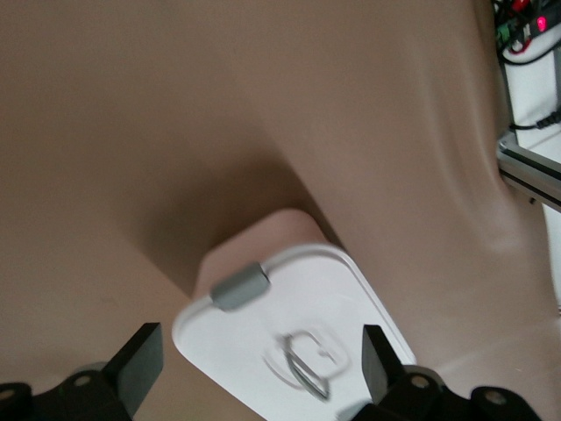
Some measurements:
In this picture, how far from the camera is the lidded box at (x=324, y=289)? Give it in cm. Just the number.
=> 39.1
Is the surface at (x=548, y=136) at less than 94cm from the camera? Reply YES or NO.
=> YES
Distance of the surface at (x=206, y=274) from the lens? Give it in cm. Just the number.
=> 46.4
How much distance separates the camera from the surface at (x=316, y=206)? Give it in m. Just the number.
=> 0.514
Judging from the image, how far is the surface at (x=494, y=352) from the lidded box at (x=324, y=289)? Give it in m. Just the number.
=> 0.620
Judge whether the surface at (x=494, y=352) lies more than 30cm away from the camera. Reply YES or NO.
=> YES
